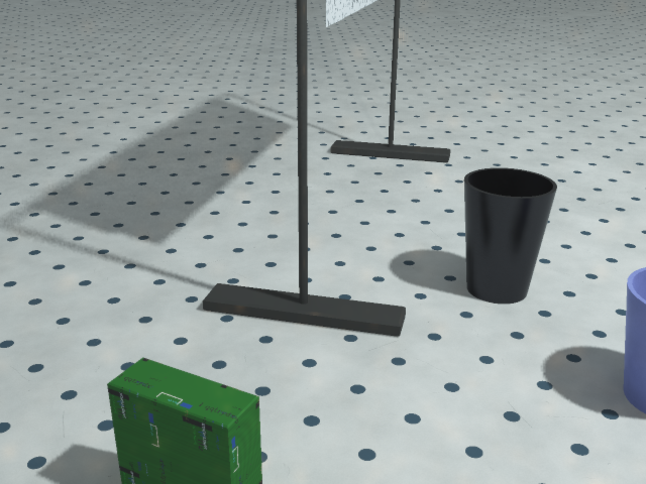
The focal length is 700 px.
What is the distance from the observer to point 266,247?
67.9 centimetres

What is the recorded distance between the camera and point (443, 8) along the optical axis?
2655 millimetres

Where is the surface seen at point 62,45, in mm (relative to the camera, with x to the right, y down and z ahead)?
(-663, -499, 1781)

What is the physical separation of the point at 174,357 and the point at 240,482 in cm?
17.6

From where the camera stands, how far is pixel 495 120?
1.129 metres

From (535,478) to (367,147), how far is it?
61.0cm

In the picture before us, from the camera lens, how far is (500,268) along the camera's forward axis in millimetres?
563

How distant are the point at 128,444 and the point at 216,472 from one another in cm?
5.6

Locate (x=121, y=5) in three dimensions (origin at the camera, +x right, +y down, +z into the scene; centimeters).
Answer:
(-76.5, -90.0, 266.3)

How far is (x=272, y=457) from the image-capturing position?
0.412 m

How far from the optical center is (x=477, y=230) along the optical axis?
22.03 inches

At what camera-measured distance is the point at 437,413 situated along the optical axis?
44.9cm

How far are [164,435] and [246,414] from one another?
4.5 centimetres

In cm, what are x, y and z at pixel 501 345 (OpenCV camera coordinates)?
(13.3, 7.8, 52.3)

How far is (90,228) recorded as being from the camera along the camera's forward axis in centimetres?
71.9

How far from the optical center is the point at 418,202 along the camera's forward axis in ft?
2.602

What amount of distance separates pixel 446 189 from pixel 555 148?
248mm
